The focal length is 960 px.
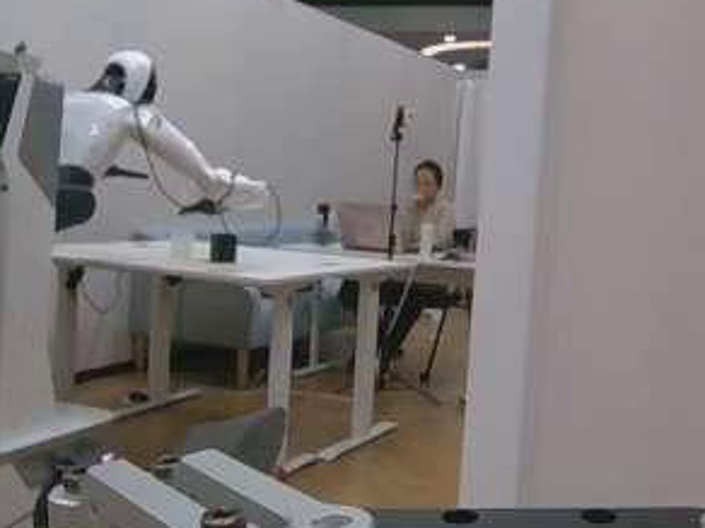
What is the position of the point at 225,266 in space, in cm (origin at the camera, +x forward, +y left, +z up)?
(344.0, 44.0, -0.3)

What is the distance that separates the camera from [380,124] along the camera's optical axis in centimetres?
679.4

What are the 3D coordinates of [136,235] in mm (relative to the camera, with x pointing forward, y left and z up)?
(4750, 1035, 149)

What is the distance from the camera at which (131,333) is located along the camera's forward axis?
4.813 meters

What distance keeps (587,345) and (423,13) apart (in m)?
6.239

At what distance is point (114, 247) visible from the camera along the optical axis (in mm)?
3898

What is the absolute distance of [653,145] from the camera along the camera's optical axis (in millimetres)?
768

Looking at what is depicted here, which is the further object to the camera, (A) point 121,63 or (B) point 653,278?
(A) point 121,63

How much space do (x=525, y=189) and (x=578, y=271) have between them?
84 mm

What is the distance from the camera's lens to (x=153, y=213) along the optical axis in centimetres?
480.3

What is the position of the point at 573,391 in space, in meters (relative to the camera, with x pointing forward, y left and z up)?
(0.813, -0.192, -0.110)

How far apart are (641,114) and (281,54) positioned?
5253mm

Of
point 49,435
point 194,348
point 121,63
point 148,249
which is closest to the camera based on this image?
point 49,435

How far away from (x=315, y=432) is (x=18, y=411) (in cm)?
163.0

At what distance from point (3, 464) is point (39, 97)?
0.976 m

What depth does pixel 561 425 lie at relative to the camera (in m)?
0.819

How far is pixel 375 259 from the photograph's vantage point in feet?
14.005

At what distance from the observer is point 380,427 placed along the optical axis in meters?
4.191

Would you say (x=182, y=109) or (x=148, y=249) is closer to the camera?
(x=148, y=249)

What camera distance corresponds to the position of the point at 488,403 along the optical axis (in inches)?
32.83

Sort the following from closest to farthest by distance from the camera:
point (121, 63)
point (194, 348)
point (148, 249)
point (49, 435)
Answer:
point (49, 435), point (121, 63), point (148, 249), point (194, 348)

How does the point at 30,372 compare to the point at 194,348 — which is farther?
the point at 194,348

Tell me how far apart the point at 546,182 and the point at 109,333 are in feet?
13.461
